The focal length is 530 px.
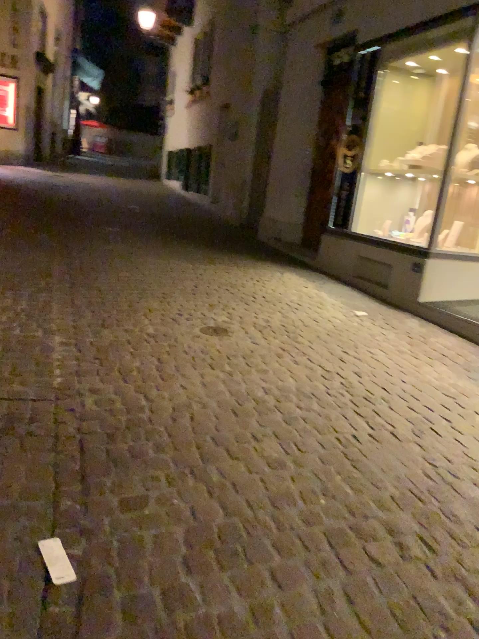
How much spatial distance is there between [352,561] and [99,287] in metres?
3.12

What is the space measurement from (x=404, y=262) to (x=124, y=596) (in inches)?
147

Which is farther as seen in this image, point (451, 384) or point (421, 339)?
point (421, 339)

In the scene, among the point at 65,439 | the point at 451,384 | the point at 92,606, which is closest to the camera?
the point at 92,606

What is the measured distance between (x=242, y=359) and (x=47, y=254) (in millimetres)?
2713

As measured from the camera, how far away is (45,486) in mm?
1882

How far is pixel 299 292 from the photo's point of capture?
4758mm

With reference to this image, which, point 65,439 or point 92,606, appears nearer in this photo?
point 92,606

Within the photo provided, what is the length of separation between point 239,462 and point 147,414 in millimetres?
526

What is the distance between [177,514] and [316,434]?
32.4 inches

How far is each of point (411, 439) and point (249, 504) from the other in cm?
92

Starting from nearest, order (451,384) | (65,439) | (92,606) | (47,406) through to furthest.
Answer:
(92,606) → (65,439) → (47,406) → (451,384)

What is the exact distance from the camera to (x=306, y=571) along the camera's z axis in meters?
1.61

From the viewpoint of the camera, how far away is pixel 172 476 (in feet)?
6.57

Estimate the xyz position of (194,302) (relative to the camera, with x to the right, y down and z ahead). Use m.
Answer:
(-0.34, -0.08, 4.13)

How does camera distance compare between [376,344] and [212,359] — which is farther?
[376,344]

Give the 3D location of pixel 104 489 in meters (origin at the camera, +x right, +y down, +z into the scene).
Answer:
(-0.48, 0.63, 1.90)

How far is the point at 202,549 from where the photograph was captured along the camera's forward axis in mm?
1667

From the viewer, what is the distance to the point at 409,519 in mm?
1875

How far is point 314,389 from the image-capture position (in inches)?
112

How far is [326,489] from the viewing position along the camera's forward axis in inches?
78.9

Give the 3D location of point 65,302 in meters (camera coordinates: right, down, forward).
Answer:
(-1.24, -0.07, 3.79)

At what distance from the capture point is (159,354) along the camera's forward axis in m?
3.08
